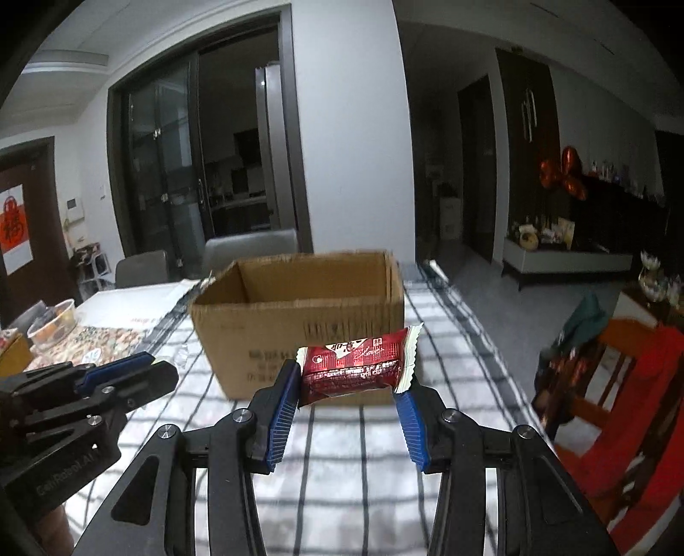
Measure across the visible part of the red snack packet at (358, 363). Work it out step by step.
Physical size ≈ 2.2 cm
Opposite edges: (355, 341), (362, 391)
Apparent size = √((362 - 355)² + (391 - 341)²) = 50 px
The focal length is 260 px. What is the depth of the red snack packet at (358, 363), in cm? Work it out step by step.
Distance = focal length × physical size / apparent size = 260 × 2.2 / 50 = 11.4 cm
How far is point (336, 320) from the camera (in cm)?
24.4
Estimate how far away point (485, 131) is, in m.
2.135
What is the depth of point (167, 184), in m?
1.420
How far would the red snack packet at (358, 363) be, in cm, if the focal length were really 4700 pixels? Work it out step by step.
Distance = focal length × physical size / apparent size = 4700 × 2.2 / 50 = 206.8 cm
